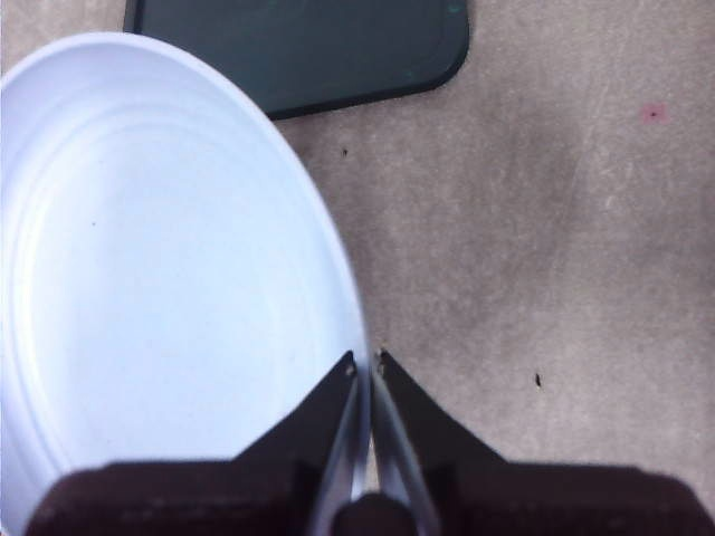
Q1. What is the distance between the camera and the point at (280, 227)? A rough figure will do. Write numbers in words.
A1. Sixteen centimetres

Q2. How much distance lies between the light blue plate at (155, 279) and the point at (173, 182), point to point? A rough figure will do. Write numbers in words.
A2. Four centimetres

Q3. Estimate the real-world distance between the point at (528, 437) and the point at (206, 31). A rough figure will do. Write numbers in words.
A3. Thirty-three centimetres

